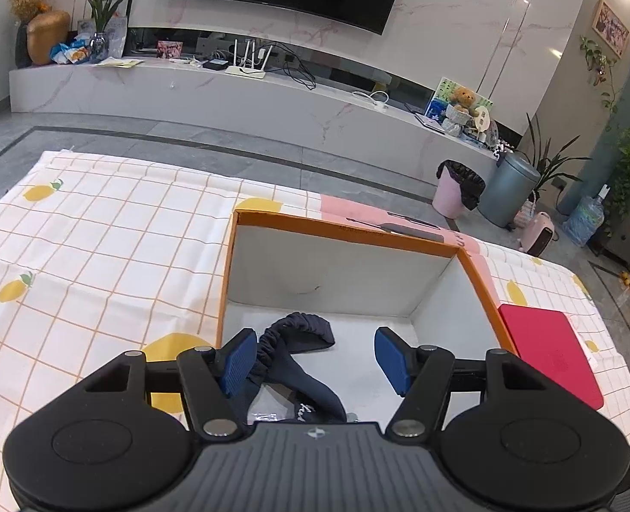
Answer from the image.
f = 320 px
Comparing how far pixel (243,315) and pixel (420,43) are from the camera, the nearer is pixel (243,315).
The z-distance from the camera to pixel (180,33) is 1.32m.
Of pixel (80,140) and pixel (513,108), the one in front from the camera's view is pixel (80,140).
